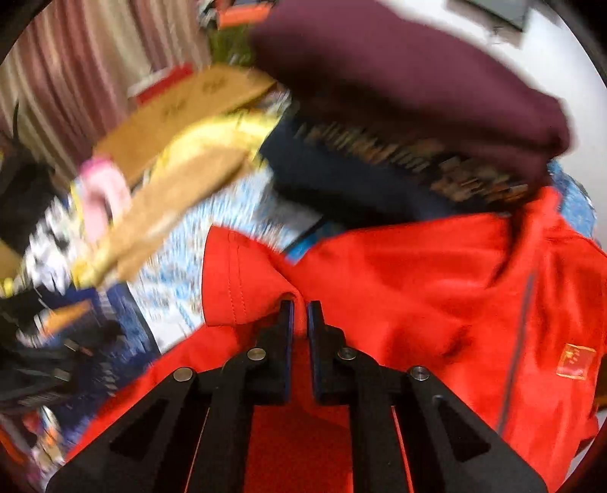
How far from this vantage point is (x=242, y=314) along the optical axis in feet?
0.387

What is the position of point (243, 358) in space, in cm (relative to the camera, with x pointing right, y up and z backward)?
(-1.8, -3.6, -7.2)

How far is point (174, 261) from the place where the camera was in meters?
0.229

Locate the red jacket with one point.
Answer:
(417,273)

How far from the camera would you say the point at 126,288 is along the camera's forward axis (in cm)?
21.6

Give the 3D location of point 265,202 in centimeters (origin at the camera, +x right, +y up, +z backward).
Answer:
(-3.4, 5.5, -25.2)

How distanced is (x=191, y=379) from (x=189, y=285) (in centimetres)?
17.8

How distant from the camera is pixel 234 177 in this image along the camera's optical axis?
268 mm

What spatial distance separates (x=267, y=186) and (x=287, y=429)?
0.240m

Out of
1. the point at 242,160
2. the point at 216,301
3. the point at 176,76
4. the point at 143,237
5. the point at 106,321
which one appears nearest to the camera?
the point at 216,301

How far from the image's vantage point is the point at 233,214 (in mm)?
245

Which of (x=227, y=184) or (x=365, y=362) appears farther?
(x=227, y=184)

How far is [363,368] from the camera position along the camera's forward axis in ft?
0.220

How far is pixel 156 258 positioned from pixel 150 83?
0.894m

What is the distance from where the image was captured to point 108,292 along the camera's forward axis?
7.99 inches

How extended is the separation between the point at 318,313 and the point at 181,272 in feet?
0.590

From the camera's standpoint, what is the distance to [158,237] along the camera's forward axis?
0.235m

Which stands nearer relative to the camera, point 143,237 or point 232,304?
point 232,304
